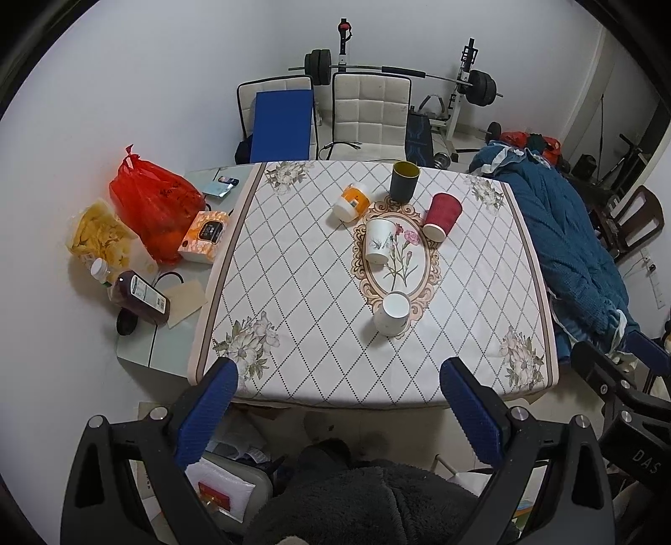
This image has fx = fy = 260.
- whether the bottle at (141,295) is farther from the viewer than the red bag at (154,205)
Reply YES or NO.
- NO.
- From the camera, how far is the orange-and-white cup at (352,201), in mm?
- Looks like 604 millimeters.
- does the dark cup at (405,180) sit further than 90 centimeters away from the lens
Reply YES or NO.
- NO.
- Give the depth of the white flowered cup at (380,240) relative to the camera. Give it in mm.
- Its depth is about 559 millimeters.
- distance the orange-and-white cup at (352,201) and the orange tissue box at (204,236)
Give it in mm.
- It's about 382 millimeters.
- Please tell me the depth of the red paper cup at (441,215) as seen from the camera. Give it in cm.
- 58.4 centimeters from the camera.
